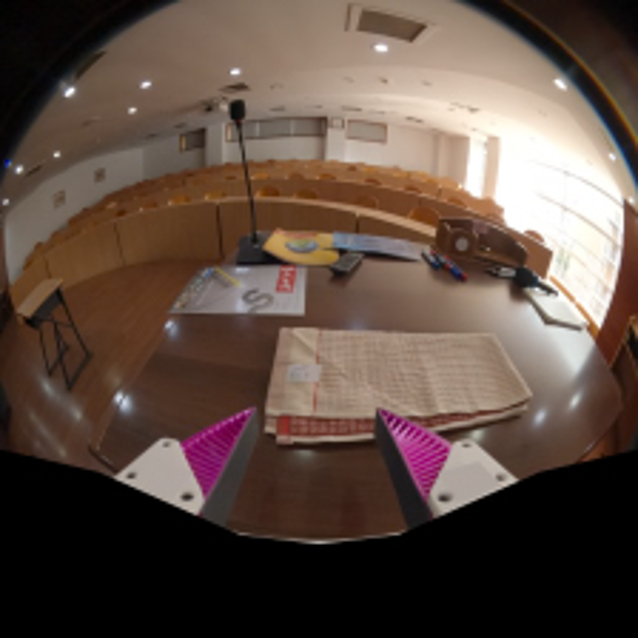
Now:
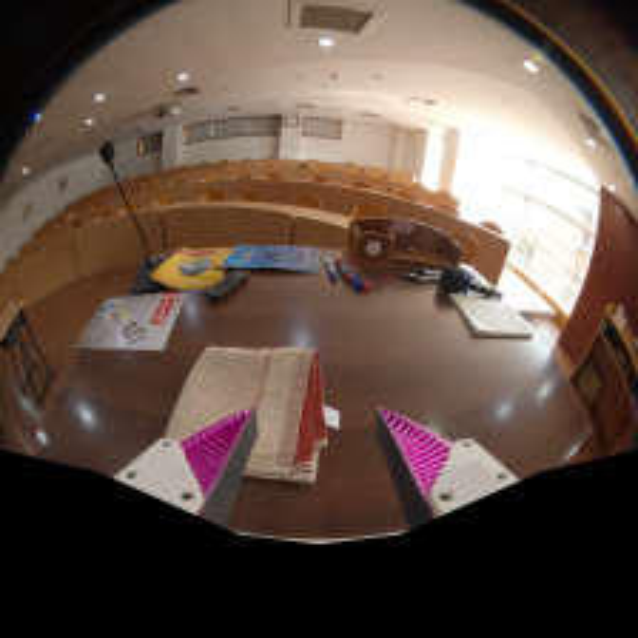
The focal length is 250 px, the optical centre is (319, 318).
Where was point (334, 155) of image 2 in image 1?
[380, 158]
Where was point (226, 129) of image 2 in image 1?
[271, 129]
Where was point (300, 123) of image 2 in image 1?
[345, 126]
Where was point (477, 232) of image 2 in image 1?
[524, 240]
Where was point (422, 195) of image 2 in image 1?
[470, 201]
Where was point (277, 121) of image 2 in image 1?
[323, 122]
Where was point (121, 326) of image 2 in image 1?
[236, 292]
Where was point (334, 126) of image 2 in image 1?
[379, 130]
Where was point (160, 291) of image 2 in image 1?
[274, 264]
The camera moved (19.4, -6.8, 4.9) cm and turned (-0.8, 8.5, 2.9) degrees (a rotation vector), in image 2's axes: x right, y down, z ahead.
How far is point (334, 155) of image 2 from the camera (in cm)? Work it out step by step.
Same point in image 1: (380, 158)
Lens distortion: too large to triangulate
Estimated depth ≈ 590.0 cm
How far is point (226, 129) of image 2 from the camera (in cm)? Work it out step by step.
Same point in image 1: (271, 129)
Lens distortion: too large to triangulate
Estimated depth ≈ 505.4 cm
